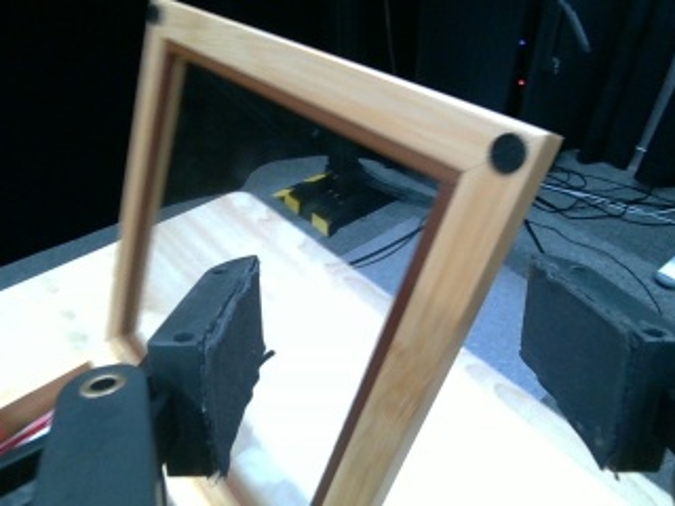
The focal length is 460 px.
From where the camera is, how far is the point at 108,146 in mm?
1319

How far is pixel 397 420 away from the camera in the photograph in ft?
0.499

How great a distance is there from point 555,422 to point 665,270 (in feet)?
4.278

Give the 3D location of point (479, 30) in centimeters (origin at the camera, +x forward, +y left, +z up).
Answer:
(131.2, -41.4, 64.7)

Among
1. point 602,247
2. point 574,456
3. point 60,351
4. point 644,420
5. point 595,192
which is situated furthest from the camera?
point 595,192

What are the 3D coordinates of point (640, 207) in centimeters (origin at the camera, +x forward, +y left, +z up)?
(166.3, -113.1, 17.0)

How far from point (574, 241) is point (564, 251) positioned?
0.081 meters

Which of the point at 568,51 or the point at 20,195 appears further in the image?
the point at 568,51

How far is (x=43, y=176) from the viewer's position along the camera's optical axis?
1.246 meters

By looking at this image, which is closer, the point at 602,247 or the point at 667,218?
the point at 602,247

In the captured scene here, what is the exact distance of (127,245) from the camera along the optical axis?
28.8cm

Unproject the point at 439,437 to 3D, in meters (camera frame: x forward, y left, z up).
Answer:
(0.342, -0.077, -0.139)

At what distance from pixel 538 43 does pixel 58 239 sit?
1502 mm

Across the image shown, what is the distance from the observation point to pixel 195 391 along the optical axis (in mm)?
71

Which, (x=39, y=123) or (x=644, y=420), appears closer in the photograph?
(x=644, y=420)

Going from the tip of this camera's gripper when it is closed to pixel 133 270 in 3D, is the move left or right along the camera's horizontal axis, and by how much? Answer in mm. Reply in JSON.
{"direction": "left", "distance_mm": 141}

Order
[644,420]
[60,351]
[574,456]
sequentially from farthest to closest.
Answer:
[60,351] → [574,456] → [644,420]

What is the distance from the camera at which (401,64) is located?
1423mm

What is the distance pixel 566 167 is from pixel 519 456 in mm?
1851

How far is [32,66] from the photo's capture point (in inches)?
43.96

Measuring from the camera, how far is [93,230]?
1.422m

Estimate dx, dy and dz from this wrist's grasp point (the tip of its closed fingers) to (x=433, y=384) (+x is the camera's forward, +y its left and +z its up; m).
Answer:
(0.031, -0.018, -0.033)

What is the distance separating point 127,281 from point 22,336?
215 millimetres

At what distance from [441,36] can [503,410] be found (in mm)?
1288

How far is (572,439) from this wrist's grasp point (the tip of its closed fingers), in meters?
0.308

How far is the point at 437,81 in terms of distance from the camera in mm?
1462

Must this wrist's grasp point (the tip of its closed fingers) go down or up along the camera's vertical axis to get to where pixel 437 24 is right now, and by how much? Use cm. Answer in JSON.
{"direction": "up", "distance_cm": 68.9}
